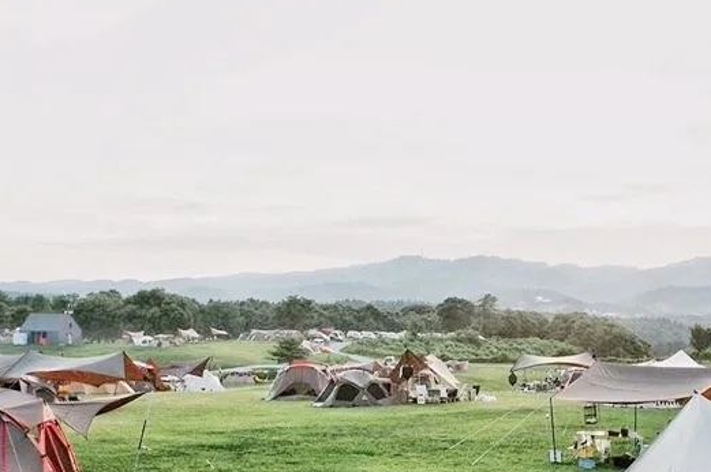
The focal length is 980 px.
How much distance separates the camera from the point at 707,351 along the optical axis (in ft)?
251

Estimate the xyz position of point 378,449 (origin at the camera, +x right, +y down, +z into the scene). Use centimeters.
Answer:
(61, 563, 2543)

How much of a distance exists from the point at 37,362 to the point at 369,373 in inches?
496

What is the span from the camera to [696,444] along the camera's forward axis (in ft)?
41.1

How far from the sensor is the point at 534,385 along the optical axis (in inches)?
1921

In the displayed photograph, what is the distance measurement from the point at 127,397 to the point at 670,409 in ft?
79.1

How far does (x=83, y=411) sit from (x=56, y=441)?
0.79 meters

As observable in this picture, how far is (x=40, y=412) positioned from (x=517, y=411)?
19490 millimetres

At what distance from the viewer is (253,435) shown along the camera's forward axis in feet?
87.6

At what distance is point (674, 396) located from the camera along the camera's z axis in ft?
66.2

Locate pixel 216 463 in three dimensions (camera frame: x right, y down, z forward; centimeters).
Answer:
(-323, 534, 2299)

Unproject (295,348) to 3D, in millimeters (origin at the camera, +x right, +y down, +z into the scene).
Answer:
(-4441, 8578, 74220)

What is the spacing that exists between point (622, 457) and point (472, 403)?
15.8 metres

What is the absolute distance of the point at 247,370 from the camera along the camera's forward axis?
5958 centimetres

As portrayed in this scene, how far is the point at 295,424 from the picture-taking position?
29392 mm

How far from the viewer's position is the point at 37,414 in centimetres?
1893

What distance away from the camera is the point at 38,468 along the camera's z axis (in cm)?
1858
